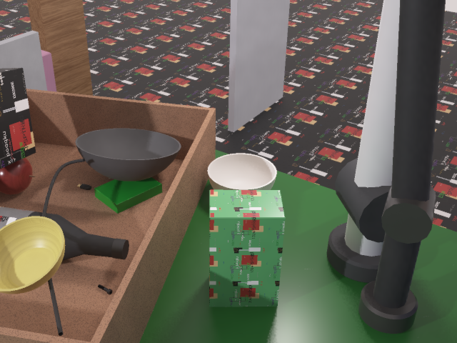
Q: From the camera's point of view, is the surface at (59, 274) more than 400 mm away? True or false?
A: true
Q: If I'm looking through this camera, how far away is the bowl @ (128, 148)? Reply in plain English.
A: Roughly 1145 mm from the viewpoint.
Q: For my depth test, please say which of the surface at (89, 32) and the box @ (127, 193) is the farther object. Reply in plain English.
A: That would be the surface at (89, 32).
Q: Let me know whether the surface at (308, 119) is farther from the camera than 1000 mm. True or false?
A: true
